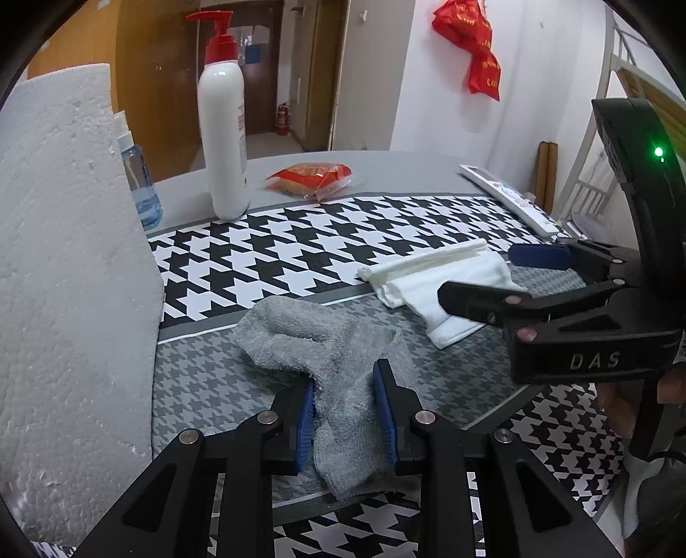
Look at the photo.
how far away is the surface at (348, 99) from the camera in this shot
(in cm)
137.4 centimeters
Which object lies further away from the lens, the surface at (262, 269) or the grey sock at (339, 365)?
the surface at (262, 269)
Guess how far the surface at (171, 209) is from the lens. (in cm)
23.4 centimeters
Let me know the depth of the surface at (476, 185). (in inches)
13.9 inches
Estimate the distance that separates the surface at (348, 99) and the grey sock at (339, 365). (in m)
1.834 meters
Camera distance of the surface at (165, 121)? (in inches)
48.7 inches
